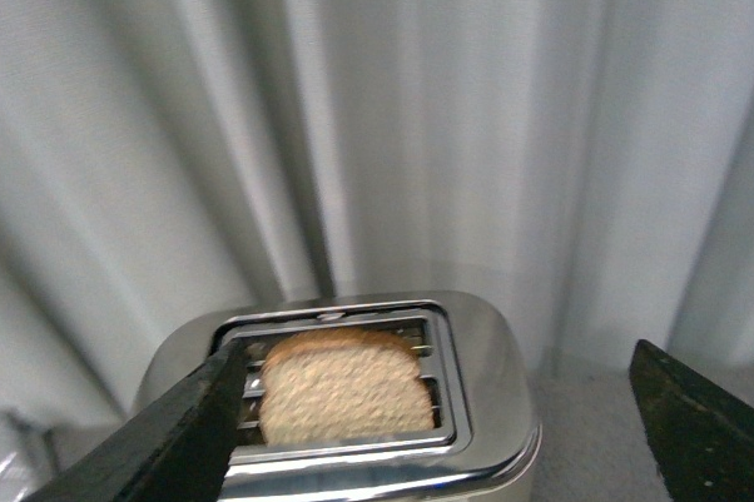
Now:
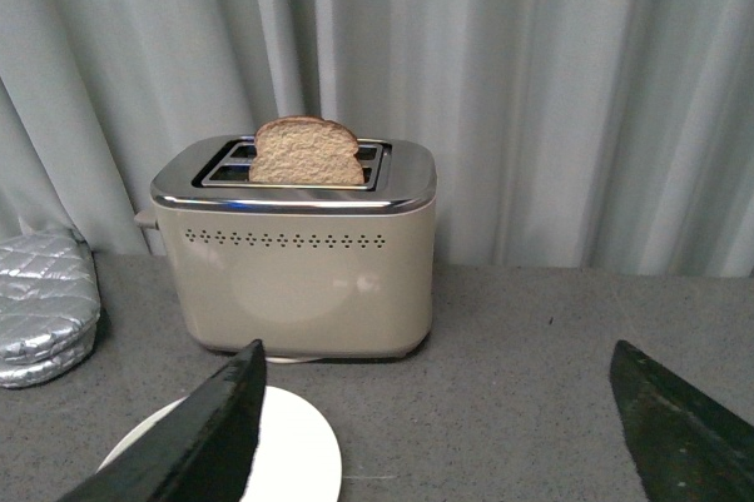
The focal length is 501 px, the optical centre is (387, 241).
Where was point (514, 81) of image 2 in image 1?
[577, 171]
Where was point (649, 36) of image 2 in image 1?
out of view
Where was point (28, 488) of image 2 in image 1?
out of view
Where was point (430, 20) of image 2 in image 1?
[468, 116]
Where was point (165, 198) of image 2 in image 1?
out of view
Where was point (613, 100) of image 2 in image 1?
[717, 191]
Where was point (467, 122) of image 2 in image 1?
[525, 235]
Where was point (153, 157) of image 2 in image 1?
[108, 317]
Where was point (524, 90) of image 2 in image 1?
[590, 179]
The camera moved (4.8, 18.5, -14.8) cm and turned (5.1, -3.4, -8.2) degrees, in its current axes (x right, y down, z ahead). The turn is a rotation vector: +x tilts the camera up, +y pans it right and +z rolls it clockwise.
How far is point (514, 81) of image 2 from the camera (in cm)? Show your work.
In image 1: (577, 171)
Lens distortion: small
Without the rotation = (577, 171) rotated by (-5.1, 3.4, 8.2) degrees = (616, 245)
Parallax in y = 245 - 81 = 164 px
Pixels from centre = 245 - 241 = 4 px
Depth = (focal length · move down - pixels from centre · move ahead) / parallax = (501 · 18.5 - 4 · (-14.8)) / 164 = (9268.5 - (-59.2)) / 164 = 9327.7 / 164 = 56.9 cm
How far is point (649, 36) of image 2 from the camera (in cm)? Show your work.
In image 1: out of view, so can't triangulate
Depth ≈ 52.3 cm
